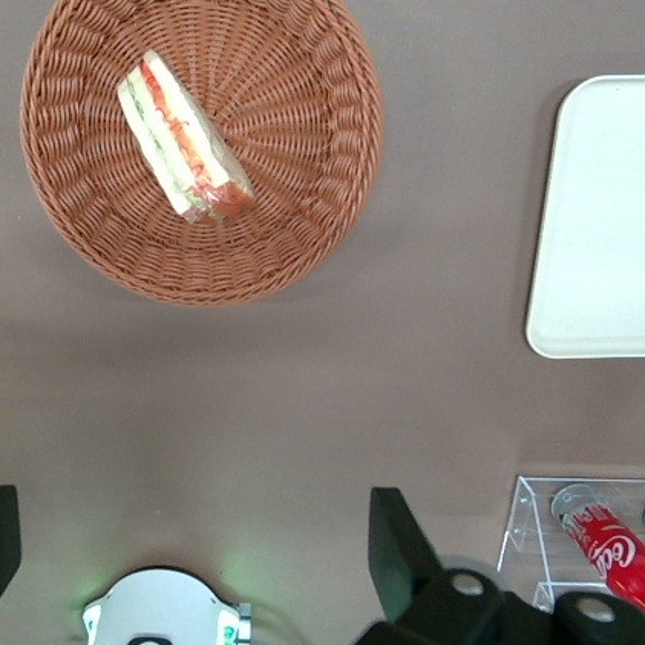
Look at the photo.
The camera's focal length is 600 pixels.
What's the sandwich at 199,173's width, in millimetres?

58

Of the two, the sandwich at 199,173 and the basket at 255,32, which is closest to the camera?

sandwich

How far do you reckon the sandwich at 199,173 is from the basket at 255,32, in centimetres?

15.5

